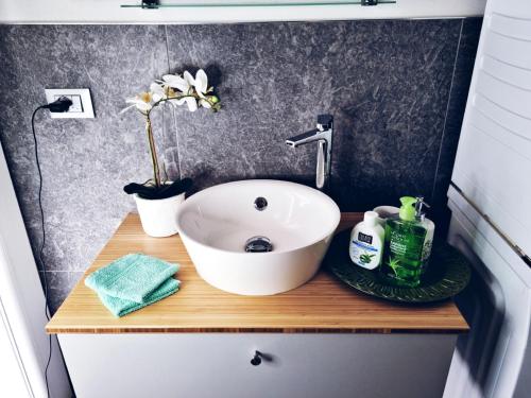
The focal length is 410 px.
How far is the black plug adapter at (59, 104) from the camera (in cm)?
115.5
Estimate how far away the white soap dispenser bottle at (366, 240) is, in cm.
95.0
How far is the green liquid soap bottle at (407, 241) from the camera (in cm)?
90.8
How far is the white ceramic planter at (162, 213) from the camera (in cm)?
112.9
